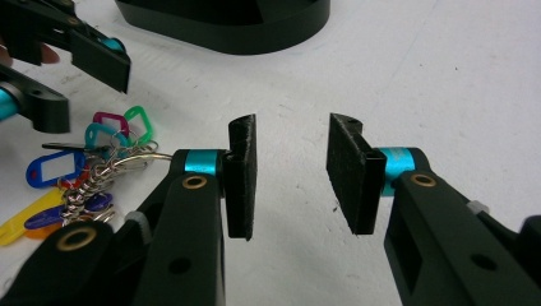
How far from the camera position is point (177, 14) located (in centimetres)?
35.1

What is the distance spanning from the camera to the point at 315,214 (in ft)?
0.52

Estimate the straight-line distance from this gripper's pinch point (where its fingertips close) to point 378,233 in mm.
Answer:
69

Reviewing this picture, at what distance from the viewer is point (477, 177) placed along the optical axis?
0.520 ft

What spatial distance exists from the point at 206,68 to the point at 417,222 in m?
0.24

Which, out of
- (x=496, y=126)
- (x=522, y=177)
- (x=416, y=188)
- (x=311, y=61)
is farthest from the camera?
(x=311, y=61)

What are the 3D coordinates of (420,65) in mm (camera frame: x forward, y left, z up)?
(228, -124, 72)

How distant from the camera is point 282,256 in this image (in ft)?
0.48

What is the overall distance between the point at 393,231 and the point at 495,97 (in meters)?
0.18

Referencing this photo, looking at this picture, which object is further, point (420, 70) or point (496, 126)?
point (420, 70)

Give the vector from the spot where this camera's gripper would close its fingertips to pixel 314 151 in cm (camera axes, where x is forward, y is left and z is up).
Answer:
(7.4, -2.1, 0.8)

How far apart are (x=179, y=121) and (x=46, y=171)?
9.5 cm

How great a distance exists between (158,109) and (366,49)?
192mm

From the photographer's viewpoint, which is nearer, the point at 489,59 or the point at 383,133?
the point at 383,133

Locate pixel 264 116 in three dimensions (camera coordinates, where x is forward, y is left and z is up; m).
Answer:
(0.213, 0.004, 0.028)

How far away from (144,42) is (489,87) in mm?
333

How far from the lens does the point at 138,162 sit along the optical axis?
0.19m

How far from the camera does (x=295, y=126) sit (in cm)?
20.3

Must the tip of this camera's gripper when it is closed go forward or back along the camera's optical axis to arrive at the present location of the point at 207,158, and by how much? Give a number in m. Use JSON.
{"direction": "back", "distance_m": 0.024}

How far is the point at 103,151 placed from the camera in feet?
0.63

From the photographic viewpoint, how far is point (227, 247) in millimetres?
153

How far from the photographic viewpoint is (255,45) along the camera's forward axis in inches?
10.26

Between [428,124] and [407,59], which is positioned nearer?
[428,124]

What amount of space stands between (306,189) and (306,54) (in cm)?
14.6

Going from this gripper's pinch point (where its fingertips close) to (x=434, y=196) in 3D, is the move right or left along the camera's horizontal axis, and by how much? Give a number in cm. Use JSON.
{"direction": "right", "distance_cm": 3.0}

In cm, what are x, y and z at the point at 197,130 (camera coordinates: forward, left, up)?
(21.4, 5.6, 1.7)

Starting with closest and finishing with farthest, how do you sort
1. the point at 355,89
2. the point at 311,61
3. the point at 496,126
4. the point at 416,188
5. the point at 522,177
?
the point at 416,188 < the point at 522,177 < the point at 496,126 < the point at 355,89 < the point at 311,61
